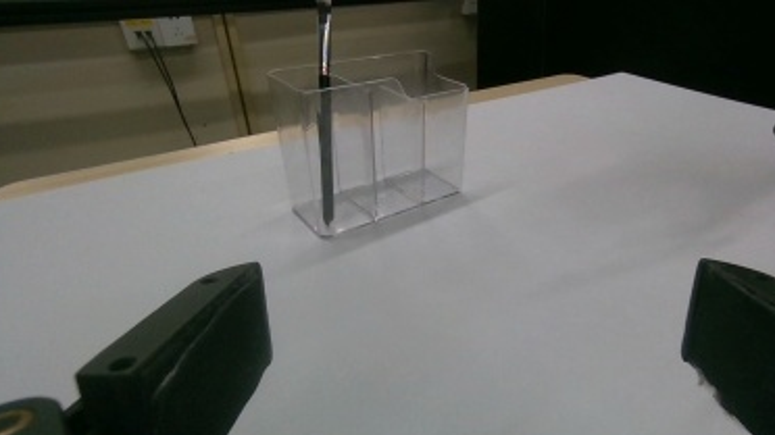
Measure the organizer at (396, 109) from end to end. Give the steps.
Actual span: about 13.3 cm
Edges: (282, 156), (466, 128)
Span in pixels = sqrt((466 - 282)^2 + (156 - 128)^2) = 186 px
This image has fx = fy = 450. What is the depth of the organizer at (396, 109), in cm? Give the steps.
Distance from the camera = focal length * actual span / span in pixels = 450 * 13.3 / 186 = 32.2 cm
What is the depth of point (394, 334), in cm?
23.9
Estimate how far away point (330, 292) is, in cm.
26.6
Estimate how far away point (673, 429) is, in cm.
19.5
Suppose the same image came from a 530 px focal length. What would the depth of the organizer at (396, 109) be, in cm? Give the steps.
Distance from the camera = focal length * actual span / span in pixels = 530 * 13.3 / 186 = 37.9 cm
